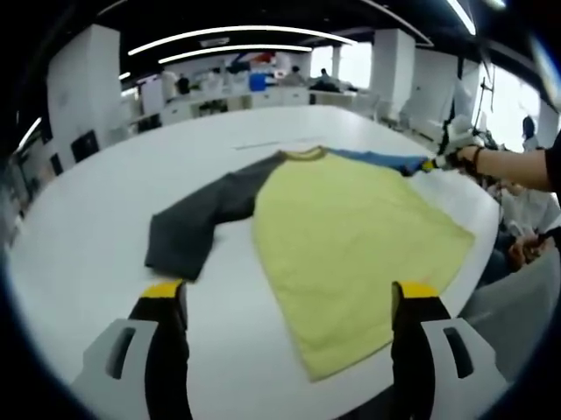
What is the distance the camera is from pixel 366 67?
3.447 metres

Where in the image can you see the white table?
[79,227]

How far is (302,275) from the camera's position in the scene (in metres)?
0.206

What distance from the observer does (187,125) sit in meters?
0.829

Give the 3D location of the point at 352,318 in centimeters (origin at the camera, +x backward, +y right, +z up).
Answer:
(-16.0, 6.8, -11.8)

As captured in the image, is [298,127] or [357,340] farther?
[298,127]

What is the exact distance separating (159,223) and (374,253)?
333 millimetres

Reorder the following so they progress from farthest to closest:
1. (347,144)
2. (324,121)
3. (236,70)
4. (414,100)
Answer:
(236,70) > (414,100) > (324,121) > (347,144)

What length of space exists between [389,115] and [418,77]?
4.707 ft

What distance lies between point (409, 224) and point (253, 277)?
0.260m

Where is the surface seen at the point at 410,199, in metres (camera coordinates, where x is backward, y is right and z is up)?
(-0.316, 0.248, 0.013)

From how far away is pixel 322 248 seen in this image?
9.25 inches

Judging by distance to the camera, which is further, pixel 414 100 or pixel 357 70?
pixel 357 70

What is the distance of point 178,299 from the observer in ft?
0.249

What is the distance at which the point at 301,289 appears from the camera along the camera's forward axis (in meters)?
0.193

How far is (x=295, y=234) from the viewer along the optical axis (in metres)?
0.254

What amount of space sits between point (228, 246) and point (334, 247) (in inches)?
5.62

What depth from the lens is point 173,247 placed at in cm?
22.2
